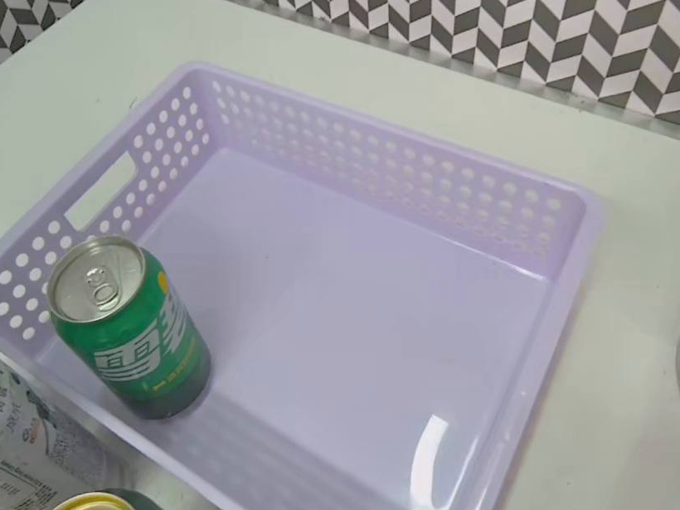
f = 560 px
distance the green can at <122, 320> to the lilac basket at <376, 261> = 19.6 centimetres
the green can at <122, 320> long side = 11.9 centimetres
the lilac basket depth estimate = 41.5 centimetres
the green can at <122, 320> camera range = 29.4 centimetres
